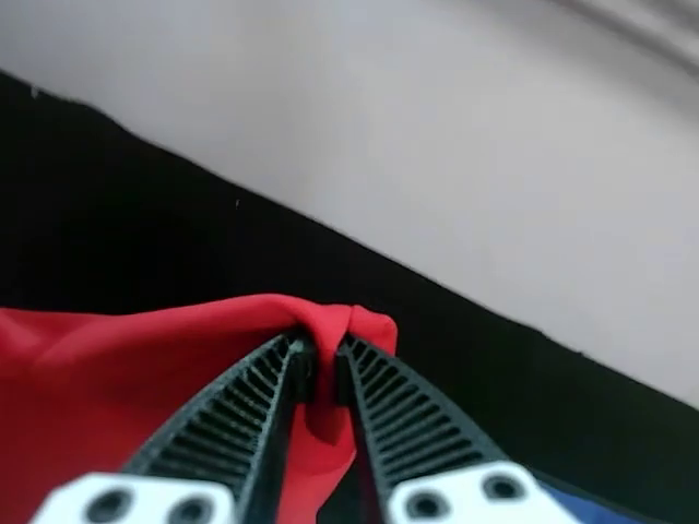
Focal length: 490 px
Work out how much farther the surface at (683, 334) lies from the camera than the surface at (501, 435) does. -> 3.4 in
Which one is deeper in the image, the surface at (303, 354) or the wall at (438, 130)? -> the wall at (438, 130)
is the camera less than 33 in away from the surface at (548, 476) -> yep
